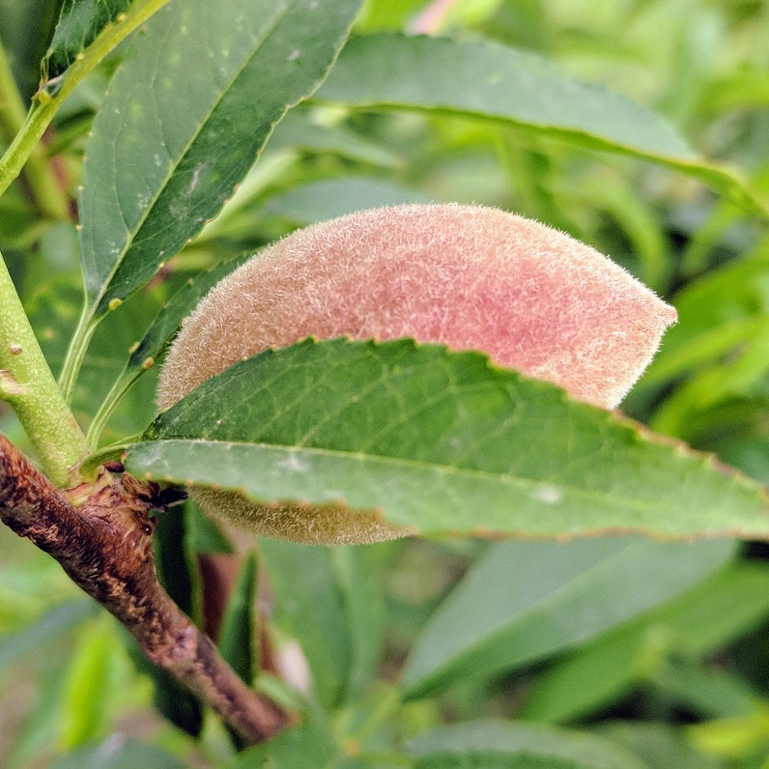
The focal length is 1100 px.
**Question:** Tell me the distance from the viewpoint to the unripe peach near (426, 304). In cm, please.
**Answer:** 9.5 cm.

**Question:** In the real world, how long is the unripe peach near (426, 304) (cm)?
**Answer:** 4.4 cm.

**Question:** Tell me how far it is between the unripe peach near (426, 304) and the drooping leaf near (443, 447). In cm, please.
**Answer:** 1.7 cm.

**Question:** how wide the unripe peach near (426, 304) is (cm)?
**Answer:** 2.9 cm.

